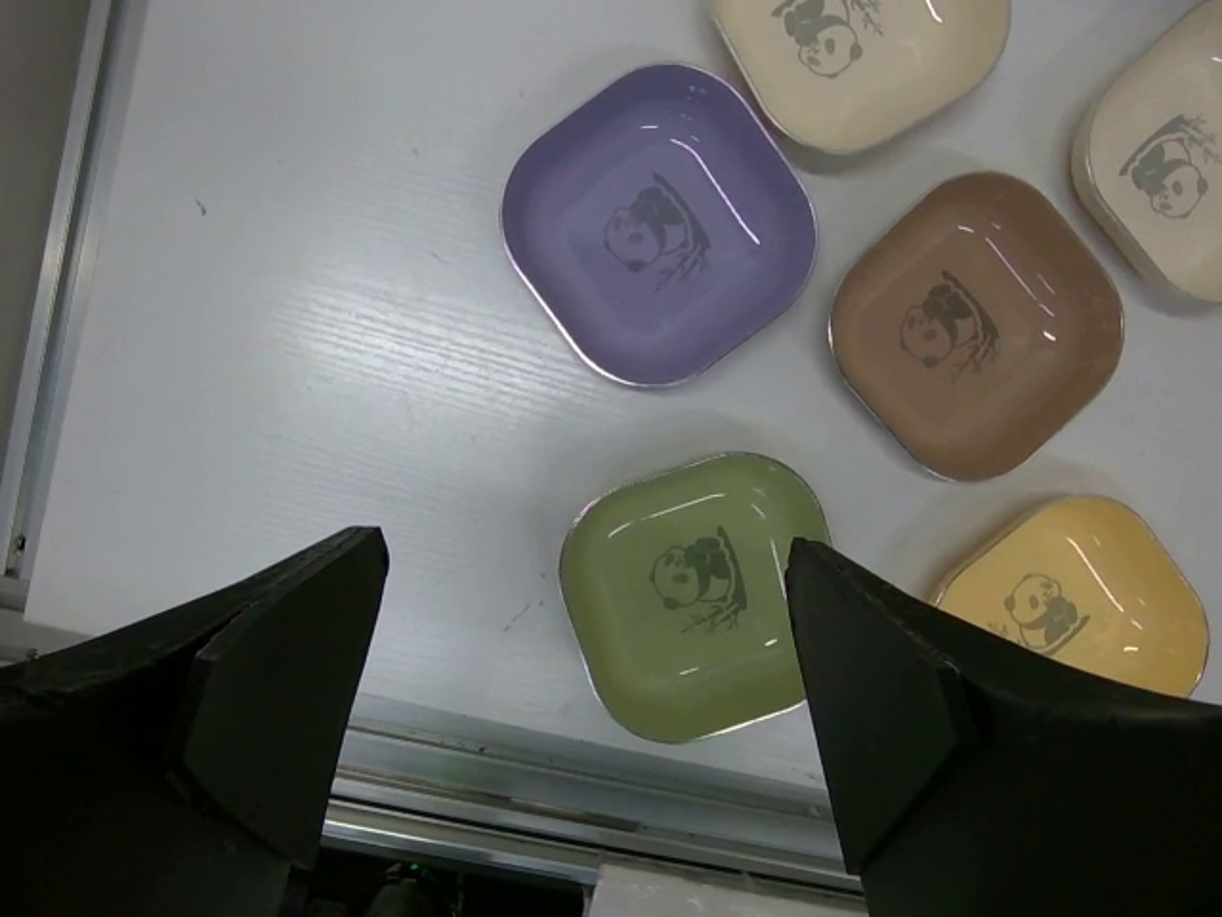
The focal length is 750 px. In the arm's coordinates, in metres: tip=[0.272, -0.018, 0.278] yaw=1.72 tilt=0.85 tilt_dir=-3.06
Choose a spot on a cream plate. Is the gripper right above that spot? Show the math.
Cream plate: at (842, 71)
Going straight down, the gripper lands at: (561, 479)
Gap right in the picture ~ 0.153 m
Gap up in the picture ~ 0.226 m
Picture right, in the arm's axes = (cos(yaw), sin(yaw)) = (cos(1.72), sin(1.72)) = (-0.149, 0.989)
Picture up, in the arm's axes = (-sin(yaw), cos(yaw)) = (-0.989, -0.149)
Move = gap right * picture right + gap up * picture up = 0.153 * (-0.149, 0.989) + 0.226 * (-0.989, -0.149) = (-0.246, 0.118) m
Goal = tip + move = (0.272, -0.018) + (-0.246, 0.118) = (0.026, 0.100) m
Distance to move = sqrt((-0.246)**2 + 0.118**2) = 0.273 m
Lined up (within 0.02 m)? 0.273 >= 0.02, so no
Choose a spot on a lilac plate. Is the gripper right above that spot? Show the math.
Lilac plate: at (659, 218)
Going straight down, the gripper lands at: (561, 479)
Gap right in the picture ~ 0.053 m
Gap up in the picture ~ 0.143 m
Picture right, in the arm's axes = (cos(yaw), sin(yaw)) = (cos(1.72), sin(1.72)) = (-0.149, 0.989)
Picture up, in the arm's axes = (-sin(yaw), cos(yaw)) = (-0.989, -0.149)
Move = gap right * picture right + gap up * picture up = 0.053 * (-0.149, 0.989) + 0.143 * (-0.989, -0.149) = (-0.149, 0.031) m
Goal = tip + move = (0.272, -0.018) + (-0.149, 0.031) = (0.123, 0.013) m
Distance to move = sqrt((-0.149)**2 + 0.031**2) = 0.152 m
Lined up (within 0.02 m)? 0.152 >= 0.02, so no
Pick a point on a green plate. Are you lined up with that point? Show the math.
Green plate: at (673, 564)
Going straight down, the gripper lands at: (561, 479)
Gap right in the picture ~ 0.063 m
Gap up in the picture ~ -0.048 m
Picture right, in the arm's axes = (cos(yaw), sin(yaw)) = (cos(1.72), sin(1.72)) = (-0.149, 0.989)
Picture up, in the arm's axes = (-sin(yaw), cos(yaw)) = (-0.989, -0.149)
Move = gap right * picture right + gap up * picture up = 0.063 * (-0.149, 0.989) + (-0.048) * (-0.989, -0.149) = (0.038, 0.069) m
Goal = tip + move = (0.272, -0.018) + (0.038, 0.069) = (0.310, 0.051) m
Distance to move = sqrt(0.038**2 + 0.069**2) = 0.079 m
Lined up (within 0.02 m)? 0.079 >= 0.02, so no
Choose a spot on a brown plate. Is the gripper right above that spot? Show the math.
Brown plate: at (978, 323)
Going straight down, the gripper lands at: (561, 479)
Gap right in the picture ~ 0.236 m
Gap up in the picture ~ 0.090 m
Picture right, in the arm's axes = (cos(yaw), sin(yaw)) = (cos(1.72), sin(1.72)) = (-0.149, 0.989)
Picture up, in the arm's axes = (-sin(yaw), cos(yaw)) = (-0.989, -0.149)
Move = gap right * picture right + gap up * picture up = 0.236 * (-0.149, 0.989) + 0.090 * (-0.989, -0.149) = (-0.124, 0.220) m
Goal = tip + move = (0.272, -0.018) + (-0.124, 0.220) = (0.148, 0.202) m
Distance to move = sqrt((-0.124)**2 + 0.220**2) = 0.253 m
Lined up (within 0.02 m)? 0.253 >= 0.02, so no
